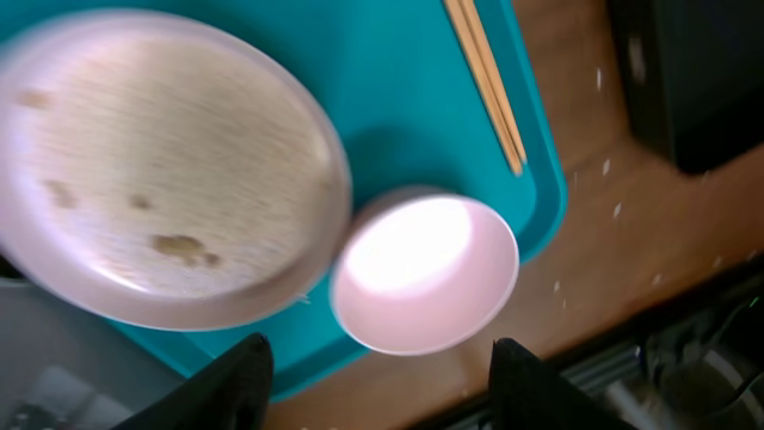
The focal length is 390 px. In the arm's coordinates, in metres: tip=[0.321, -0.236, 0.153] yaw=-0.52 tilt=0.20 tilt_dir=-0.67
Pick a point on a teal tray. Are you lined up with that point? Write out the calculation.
Teal tray: pixel (370, 51)
Going straight down, the gripper lands at: (332, 161)
Gap right in the picture ≈ 0.024 m
Gap up in the picture ≈ 0.055 m
Picture right, in the arm's axes = (cos(yaw), sin(yaw)) = (cos(-0.52), sin(-0.52)) = (0.868, -0.497)
Picture up, in the arm's axes = (-sin(yaw), cos(yaw)) = (0.497, 0.868)
Move = gap right × picture right + gap up × picture up = 0.024 × (0.868, -0.497) + 0.055 × (0.497, 0.868) = (0.048, 0.036) m
Target = tip + move = (0.321, -0.236) + (0.048, 0.036) = (0.369, -0.200) m
Distance to move = √(0.048² + 0.036²) = 0.060 m
Lined up (within 0.02 m)? 0.060 ≥ 0.02, so no
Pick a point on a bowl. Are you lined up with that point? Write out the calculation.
Bowl: pixel (425, 275)
Going straight down, the gripper lands at: (332, 161)
Gap right in the picture ≈ 0.062 m
Gap up in the picture ≈ -0.091 m
Picture right, in the arm's axes = (cos(yaw), sin(yaw)) = (cos(-0.52), sin(-0.52)) = (0.868, -0.497)
Picture up, in the arm's axes = (-sin(yaw), cos(yaw)) = (0.497, 0.868)
Move = gap right × picture right + gap up × picture up = 0.062 × (0.868, -0.497) + (-0.091) × (0.497, 0.868) = (0.009, -0.110) m
Target = tip + move = (0.321, -0.236) + (0.009, -0.110) = (0.330, -0.346) m
Distance to move = √(0.009² + (-0.110)²) = 0.110 m
Lined up (within 0.02 m)? 0.110 ≥ 0.02, so no
